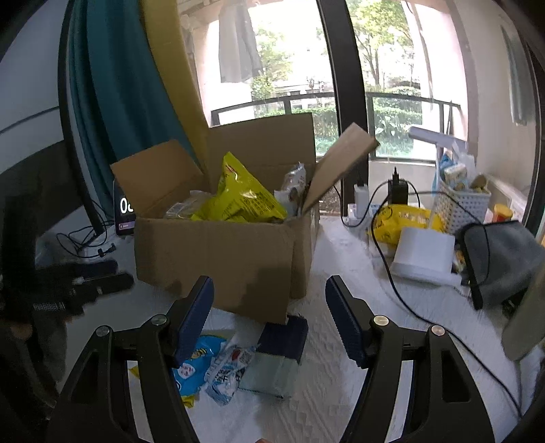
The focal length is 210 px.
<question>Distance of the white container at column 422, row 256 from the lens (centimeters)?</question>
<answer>21.5 cm</answer>
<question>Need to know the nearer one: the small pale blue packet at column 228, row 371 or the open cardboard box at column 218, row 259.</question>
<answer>The small pale blue packet</answer>
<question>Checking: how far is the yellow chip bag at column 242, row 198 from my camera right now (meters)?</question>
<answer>0.250 m</answer>
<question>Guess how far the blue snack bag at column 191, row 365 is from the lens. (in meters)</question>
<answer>0.180 m</answer>
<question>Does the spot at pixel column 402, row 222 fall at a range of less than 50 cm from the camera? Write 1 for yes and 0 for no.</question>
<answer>1</answer>
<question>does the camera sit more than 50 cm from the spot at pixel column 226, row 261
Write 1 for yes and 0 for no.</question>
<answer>0</answer>
